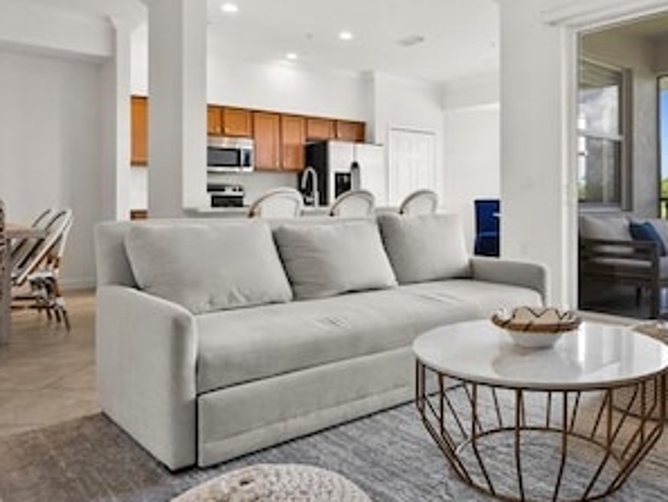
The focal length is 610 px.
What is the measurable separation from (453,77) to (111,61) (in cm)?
434

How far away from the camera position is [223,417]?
231 centimetres

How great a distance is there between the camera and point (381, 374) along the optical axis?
8.85 feet

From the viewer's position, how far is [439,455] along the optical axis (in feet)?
7.37

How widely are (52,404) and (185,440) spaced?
3.90 ft

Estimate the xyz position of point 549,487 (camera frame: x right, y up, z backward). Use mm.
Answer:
(716, -769, -1942)

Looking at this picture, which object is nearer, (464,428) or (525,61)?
(464,428)

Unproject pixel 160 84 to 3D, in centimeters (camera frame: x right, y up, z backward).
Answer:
(-130, 134, -510)

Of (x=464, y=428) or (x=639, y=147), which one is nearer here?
(x=464, y=428)

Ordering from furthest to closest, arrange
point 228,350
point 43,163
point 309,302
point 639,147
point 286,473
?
point 43,163
point 639,147
point 309,302
point 228,350
point 286,473

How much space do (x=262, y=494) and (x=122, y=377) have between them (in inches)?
64.0

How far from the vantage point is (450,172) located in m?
9.01

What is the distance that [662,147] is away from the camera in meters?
4.15

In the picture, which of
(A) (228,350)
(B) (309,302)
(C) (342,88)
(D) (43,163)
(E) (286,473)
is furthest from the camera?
(C) (342,88)

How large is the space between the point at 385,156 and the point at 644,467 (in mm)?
6570

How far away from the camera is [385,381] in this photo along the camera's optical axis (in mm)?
2717

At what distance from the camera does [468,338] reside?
2.14 metres

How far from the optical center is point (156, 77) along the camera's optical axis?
5.18m

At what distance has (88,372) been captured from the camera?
3.75 meters

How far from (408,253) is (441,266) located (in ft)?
0.77

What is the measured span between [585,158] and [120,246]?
3.36 metres

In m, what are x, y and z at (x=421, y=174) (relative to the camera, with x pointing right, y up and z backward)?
(1.33, 1.13, -8.74)

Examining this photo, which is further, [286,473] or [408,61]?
[408,61]
